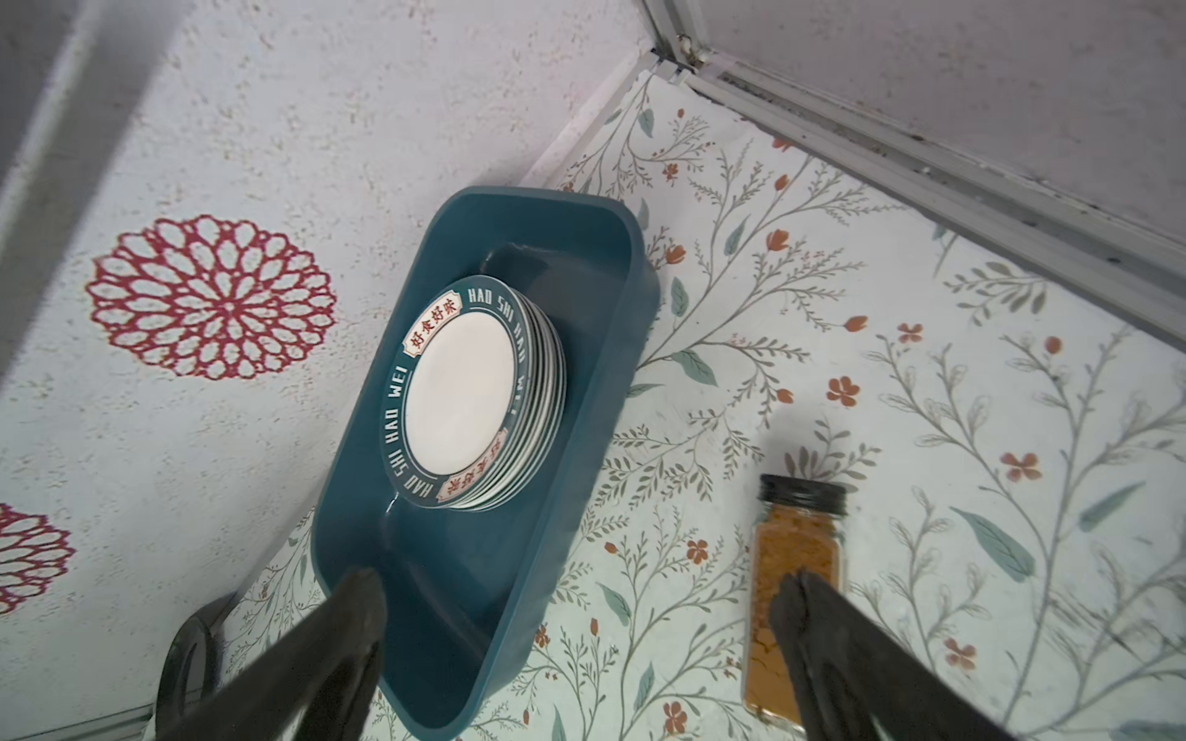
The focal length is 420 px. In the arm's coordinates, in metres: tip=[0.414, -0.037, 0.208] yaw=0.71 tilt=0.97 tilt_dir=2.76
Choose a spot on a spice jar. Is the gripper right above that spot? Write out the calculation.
Spice jar: at (797, 538)
Where the gripper would land: (751, 556)
Offset right in the image: about 0.023 m
Offset up in the image: about 0.008 m
Image right, in the arm's axes = (cos(yaw), sin(yaw)) = (cos(0.71), sin(0.71)) = (0.758, 0.652)
Image up, in the arm's axes = (-sin(yaw), cos(yaw)) = (-0.652, 0.758)
Move = offset right * image right + offset up * image up = 0.023 * (0.758, 0.652) + 0.008 * (-0.652, 0.758) = (0.012, 0.021) m
New position = tip + move = (0.414, -0.037) + (0.012, 0.021) = (0.426, -0.016) m
Distance to move = sqrt(0.012^2 + 0.021^2) = 0.024 m
Lined up (within 0.02 m)? 0.024 >= 0.02, so no
